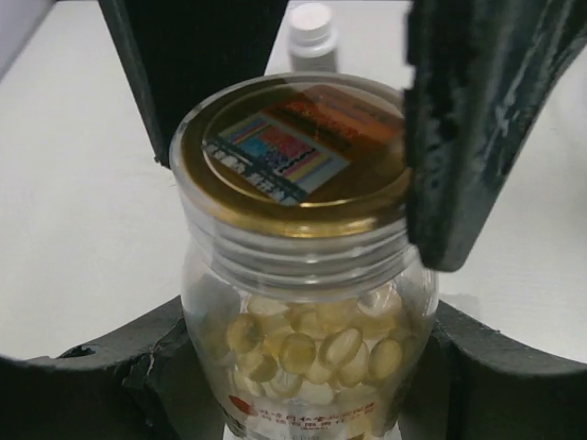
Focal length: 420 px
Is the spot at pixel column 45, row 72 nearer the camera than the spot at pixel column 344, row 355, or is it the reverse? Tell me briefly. Looks like the spot at pixel column 344, row 355.
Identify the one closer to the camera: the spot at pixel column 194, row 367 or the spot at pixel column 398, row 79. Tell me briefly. It's the spot at pixel column 194, row 367.
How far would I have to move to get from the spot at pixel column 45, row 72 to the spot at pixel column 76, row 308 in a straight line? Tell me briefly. Approximately 13.2 in.
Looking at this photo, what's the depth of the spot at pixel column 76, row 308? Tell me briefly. Close to 14.5 in.
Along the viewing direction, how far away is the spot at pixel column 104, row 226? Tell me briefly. 16.0 in.
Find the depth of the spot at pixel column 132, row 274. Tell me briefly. Looks like 14.8 in.
